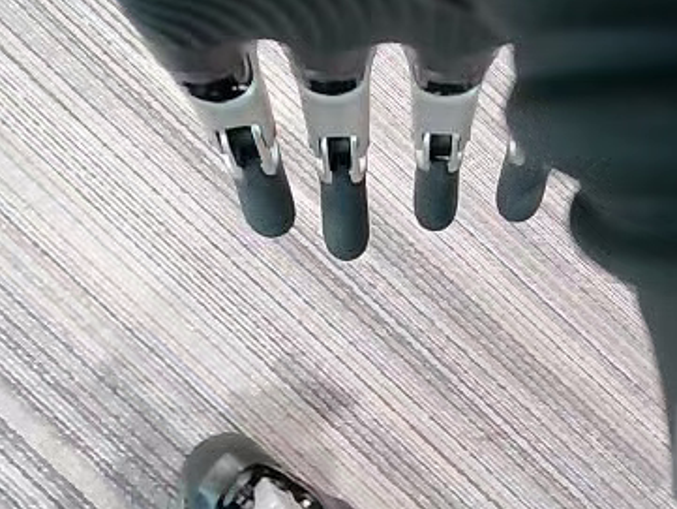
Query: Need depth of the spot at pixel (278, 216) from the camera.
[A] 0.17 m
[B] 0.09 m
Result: [A]
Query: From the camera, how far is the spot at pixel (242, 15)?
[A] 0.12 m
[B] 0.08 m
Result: [B]
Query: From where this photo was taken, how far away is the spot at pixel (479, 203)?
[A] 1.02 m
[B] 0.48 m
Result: [B]
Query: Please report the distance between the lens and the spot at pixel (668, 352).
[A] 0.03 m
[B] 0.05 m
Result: [B]
